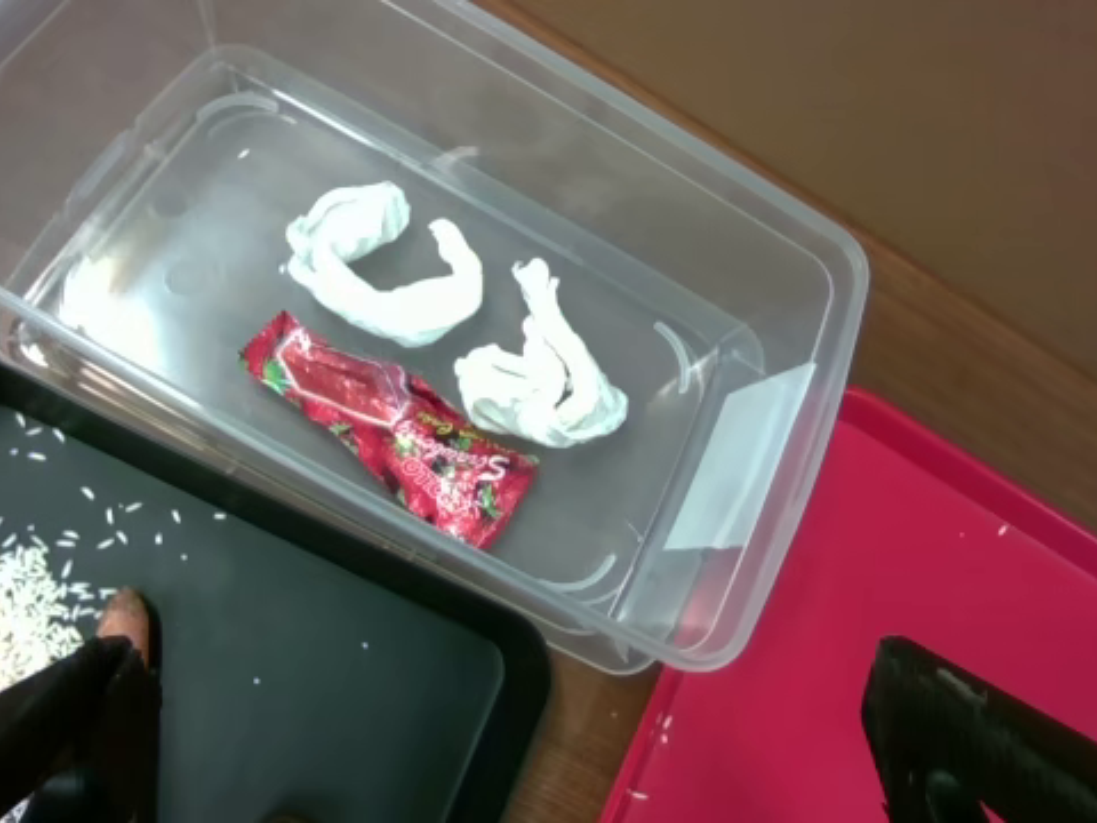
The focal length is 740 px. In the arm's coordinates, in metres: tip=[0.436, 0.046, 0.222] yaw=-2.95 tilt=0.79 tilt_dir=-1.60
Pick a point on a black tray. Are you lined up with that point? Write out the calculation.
Black tray: at (355, 675)
Going straight down, the gripper lands at: (382, 658)
Error right in the image ≈ -0.011 m
Error up in the image ≈ -0.007 m
Image right, in the arm's axes = (cos(yaw), sin(yaw)) = (cos(-2.95), sin(-2.95)) = (-0.982, -0.190)
Image up, in the arm's axes = (-sin(yaw), cos(yaw)) = (0.190, -0.982)
Move = error right × image right + error up × image up = -0.011 × (-0.982, -0.190) + (-0.007) × (0.190, -0.982) = (0.009, 0.009) m
New position = tip + move = (0.436, 0.046) + (0.009, 0.009) = (0.445, 0.055) m
Distance to move = √(0.009² + 0.009²) = 0.013 m
Lined up (within 0.02 m)? 0.013 < 0.02, so yes
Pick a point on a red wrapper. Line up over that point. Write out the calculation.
Red wrapper: at (446, 469)
Going straight down, the gripper lands at: (382, 658)
Error right in the image ≈ 0.021 m
Error up in the image ≈ 0.078 m
Image right, in the arm's axes = (cos(yaw), sin(yaw)) = (cos(-2.95), sin(-2.95)) = (-0.982, -0.190)
Image up, in the arm's axes = (-sin(yaw), cos(yaw)) = (0.190, -0.982)
Move = error right × image right + error up × image up = 0.021 × (-0.982, -0.190) + 0.078 × (0.190, -0.982) = (-0.006, -0.081) m
New position = tip + move = (0.436, 0.046) + (-0.006, -0.081) = (0.430, -0.035) m
Distance to move = √((-0.006)² + (-0.081)²) = 0.081 m
Already lined up (within 0.02 m)? 0.081 ≥ 0.02, so no
